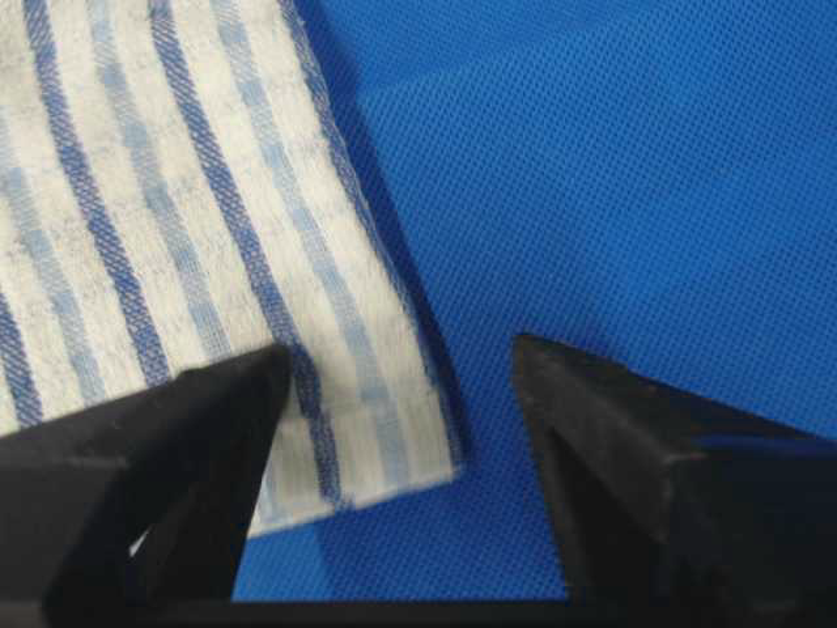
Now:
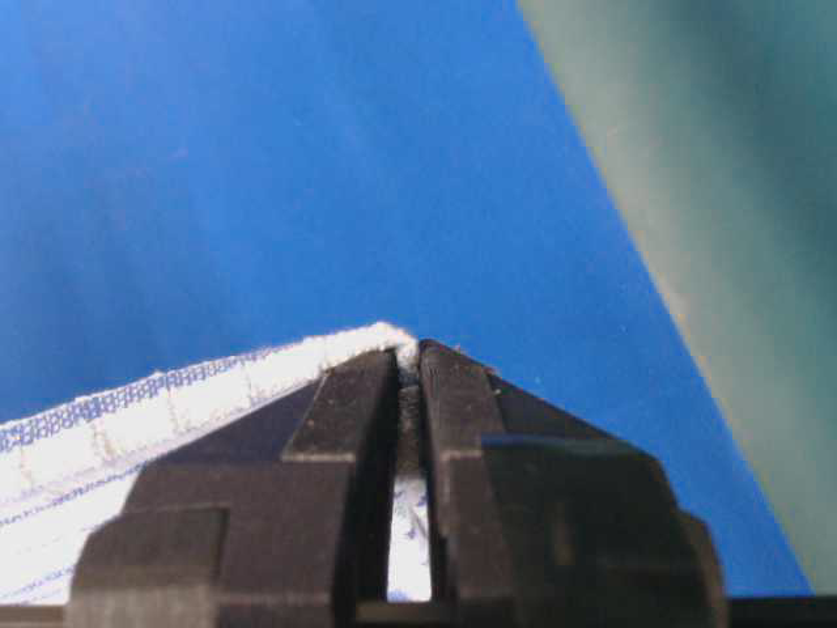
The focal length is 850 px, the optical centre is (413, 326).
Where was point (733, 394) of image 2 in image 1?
out of view
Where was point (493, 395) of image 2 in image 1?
on the gripper
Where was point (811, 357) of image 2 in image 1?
out of view
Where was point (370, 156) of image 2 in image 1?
out of view
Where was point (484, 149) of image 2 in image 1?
out of view
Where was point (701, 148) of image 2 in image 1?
out of view
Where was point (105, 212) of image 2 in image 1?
out of view
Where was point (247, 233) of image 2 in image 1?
out of view
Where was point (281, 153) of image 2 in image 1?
out of view
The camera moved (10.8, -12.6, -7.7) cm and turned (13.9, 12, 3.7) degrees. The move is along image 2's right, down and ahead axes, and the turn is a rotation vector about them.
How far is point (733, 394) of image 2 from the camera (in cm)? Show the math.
In image 1: out of view, so can't triangulate
Estimated depth ≈ 32.2 cm
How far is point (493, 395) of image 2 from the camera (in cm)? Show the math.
In image 1: it moves with the camera, so can't triangulate
Estimated depth ≈ 11.3 cm
